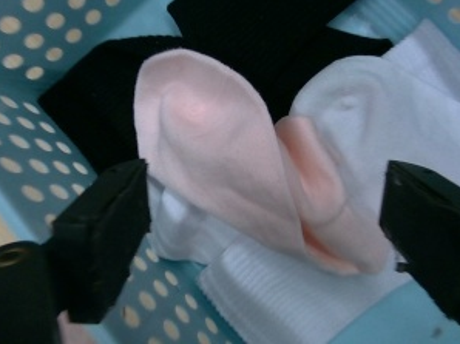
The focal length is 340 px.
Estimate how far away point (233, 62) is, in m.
0.17
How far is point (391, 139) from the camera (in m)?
0.15
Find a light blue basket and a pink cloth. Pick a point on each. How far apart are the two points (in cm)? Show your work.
Light blue basket: at (5, 28), depth ≈ 15.4 cm
Pink cloth: at (250, 168), depth ≈ 13.5 cm
Difference across the image ≈ 13.0 cm
Depth difference = 15.4 − 13.5 = 1.9 cm
Straight-line distance = √(difference across the image² + depth difference²) = √(13.0² + 1.9²) = 13.1 cm
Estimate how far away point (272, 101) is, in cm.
17.4
